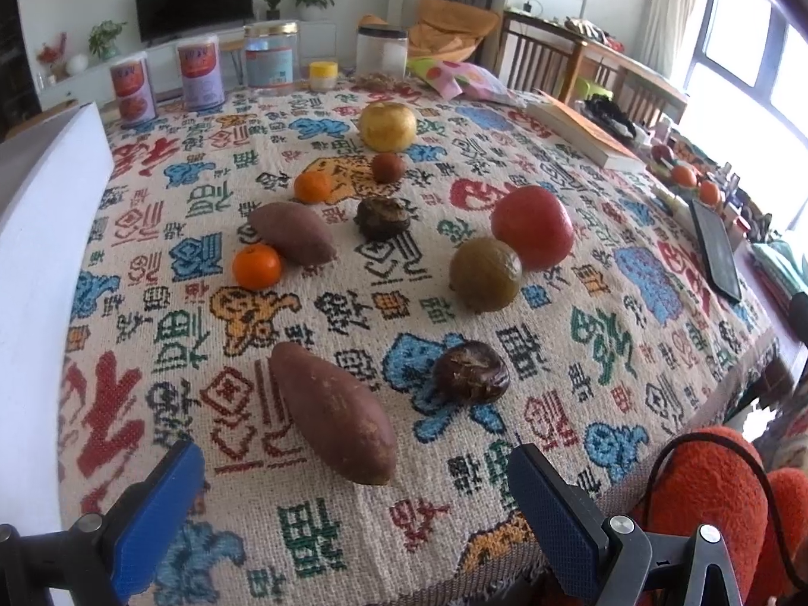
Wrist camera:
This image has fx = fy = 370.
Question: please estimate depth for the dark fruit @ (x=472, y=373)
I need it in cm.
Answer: 18.3 cm

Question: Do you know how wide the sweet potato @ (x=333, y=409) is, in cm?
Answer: 3.7 cm

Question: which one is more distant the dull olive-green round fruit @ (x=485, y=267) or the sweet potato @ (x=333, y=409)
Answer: The dull olive-green round fruit

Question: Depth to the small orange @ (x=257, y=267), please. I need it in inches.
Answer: 9.0 in

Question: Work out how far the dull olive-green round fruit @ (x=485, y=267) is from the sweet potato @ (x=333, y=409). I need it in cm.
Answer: 12.8 cm

